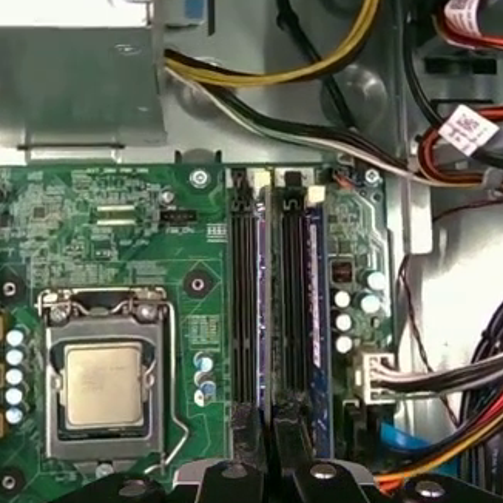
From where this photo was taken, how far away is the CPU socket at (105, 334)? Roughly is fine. 9 in
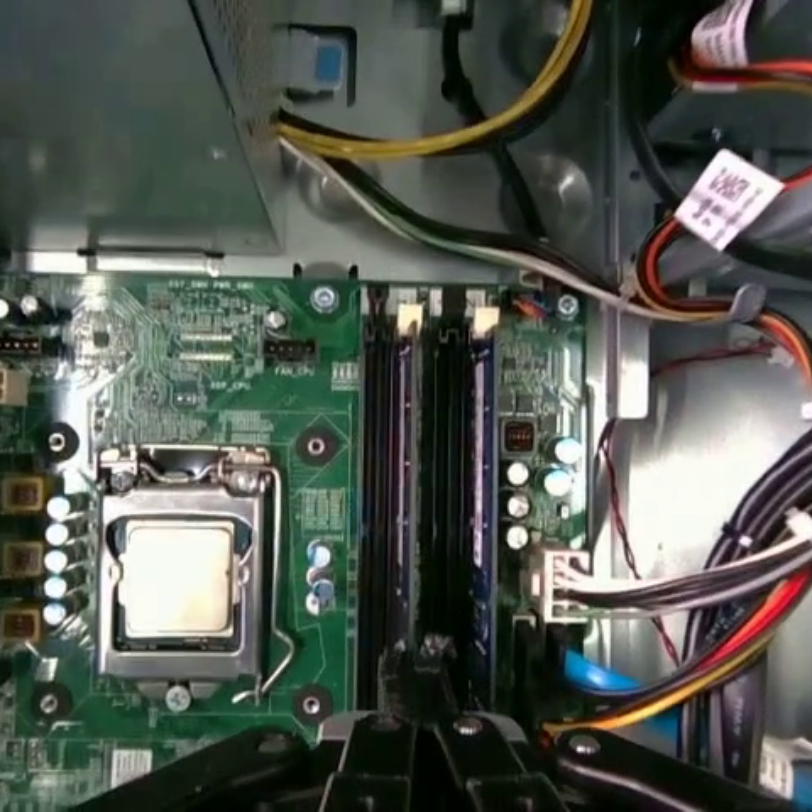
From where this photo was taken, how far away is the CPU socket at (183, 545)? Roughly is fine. 7 in
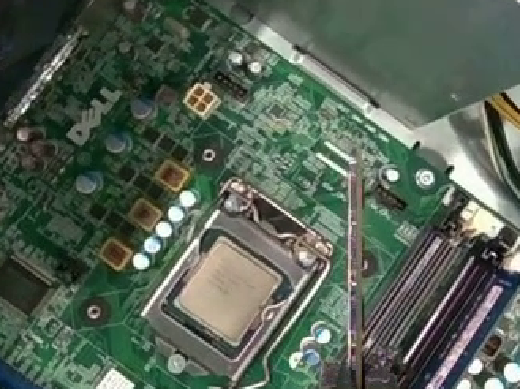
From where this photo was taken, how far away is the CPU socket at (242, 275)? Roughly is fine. 9 in
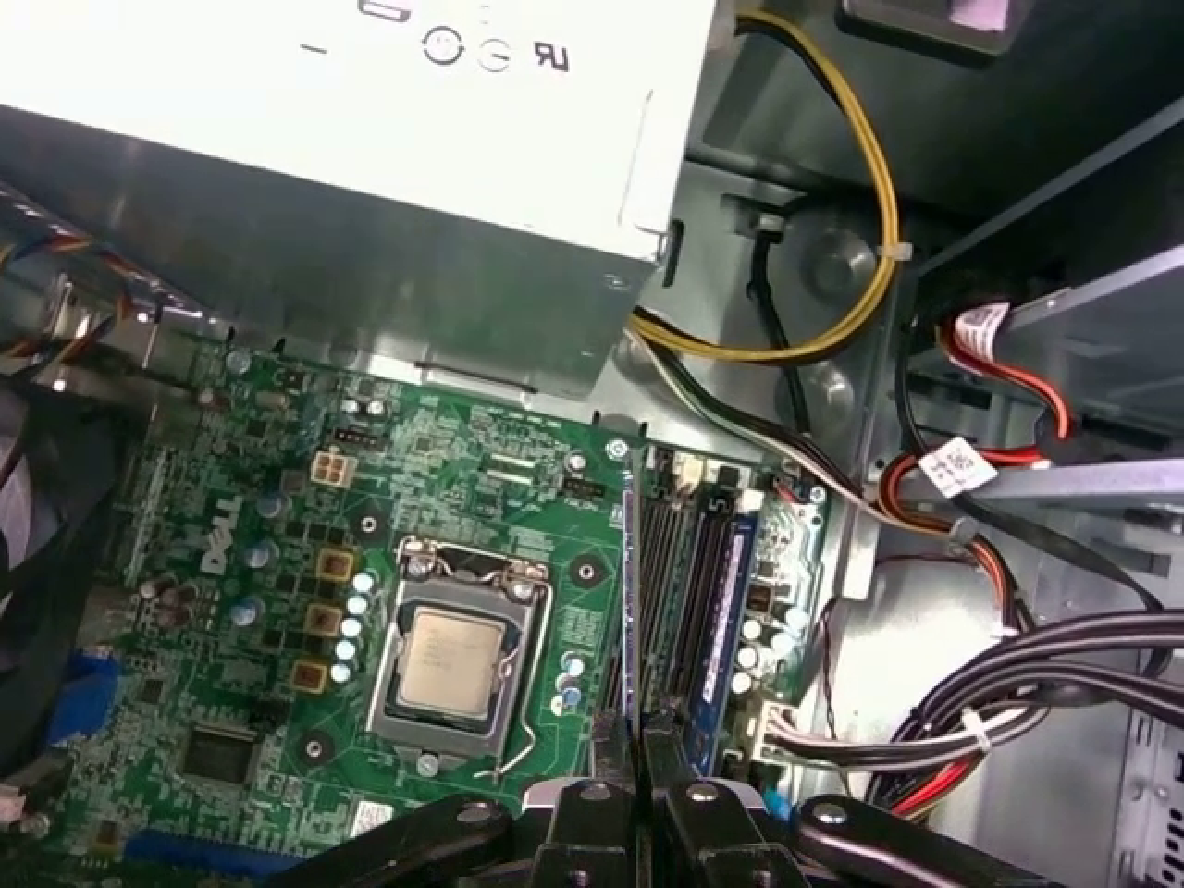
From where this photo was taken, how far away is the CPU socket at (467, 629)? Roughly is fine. 9 in
